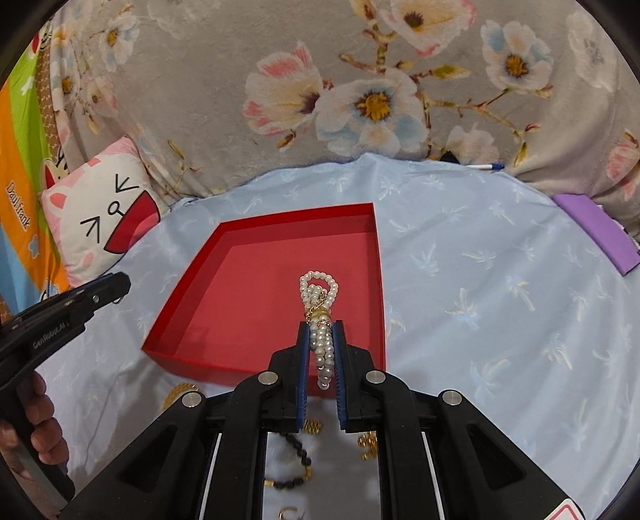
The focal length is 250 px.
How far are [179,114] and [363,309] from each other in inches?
22.30

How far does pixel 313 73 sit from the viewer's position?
0.35 metres

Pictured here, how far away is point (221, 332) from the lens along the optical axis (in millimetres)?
269

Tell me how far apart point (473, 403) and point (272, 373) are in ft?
0.61

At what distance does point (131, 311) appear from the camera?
12.87 inches

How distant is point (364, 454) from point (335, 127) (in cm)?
51.7

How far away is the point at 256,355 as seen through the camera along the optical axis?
240 mm

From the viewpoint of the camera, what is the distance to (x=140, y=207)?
0.50m

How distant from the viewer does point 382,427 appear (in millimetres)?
54

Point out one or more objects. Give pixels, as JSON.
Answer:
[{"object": "white pearl bracelet", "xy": [321, 315]}, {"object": "dark bead bracelet", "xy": [296, 459]}]

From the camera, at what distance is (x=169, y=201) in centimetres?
62.7

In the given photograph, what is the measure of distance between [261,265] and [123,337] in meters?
0.26

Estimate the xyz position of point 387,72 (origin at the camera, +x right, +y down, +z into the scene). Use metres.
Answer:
(0.117, -0.346, 0.324)

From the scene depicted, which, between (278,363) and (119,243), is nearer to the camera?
(278,363)

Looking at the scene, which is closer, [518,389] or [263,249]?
[518,389]

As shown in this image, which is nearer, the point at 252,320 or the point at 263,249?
the point at 252,320

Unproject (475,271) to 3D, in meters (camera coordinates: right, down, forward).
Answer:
(0.189, 0.002, 0.263)

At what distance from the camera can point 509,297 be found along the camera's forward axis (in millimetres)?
222
